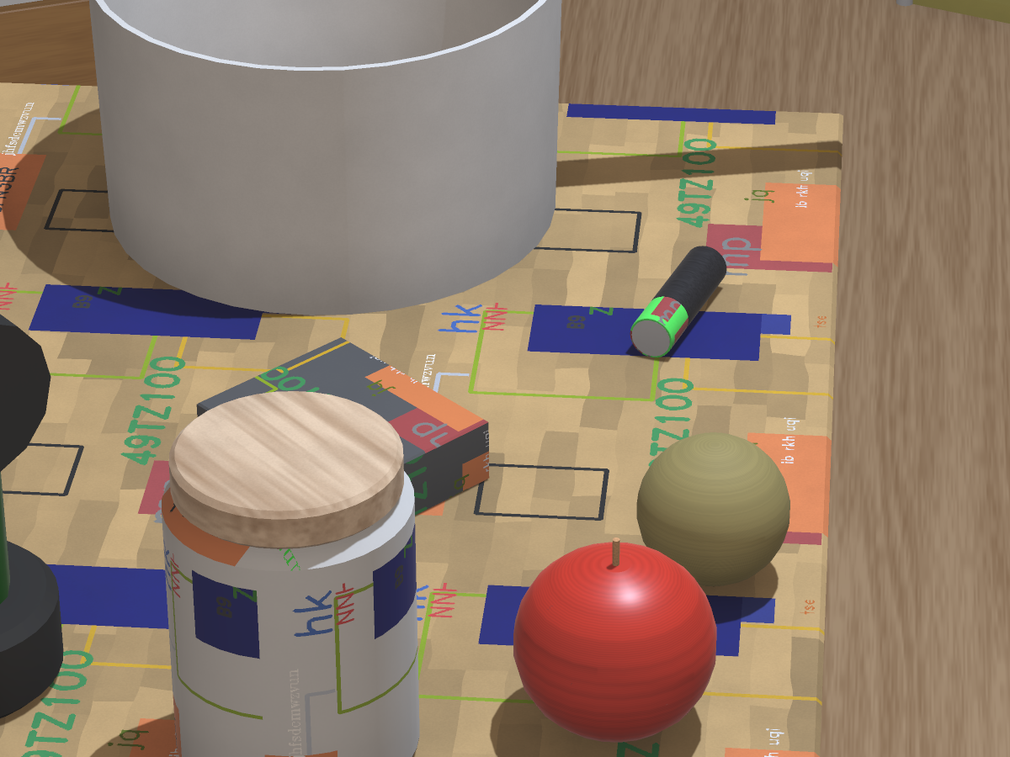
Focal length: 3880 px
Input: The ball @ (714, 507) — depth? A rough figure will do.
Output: 1.4 metres
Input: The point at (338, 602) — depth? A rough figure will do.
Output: 1.3 metres
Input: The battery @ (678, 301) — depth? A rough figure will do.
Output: 1.6 metres
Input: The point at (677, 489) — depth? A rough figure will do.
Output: 1.4 metres
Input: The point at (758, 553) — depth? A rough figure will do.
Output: 1.4 metres
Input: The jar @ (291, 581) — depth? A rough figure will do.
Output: 1.3 metres
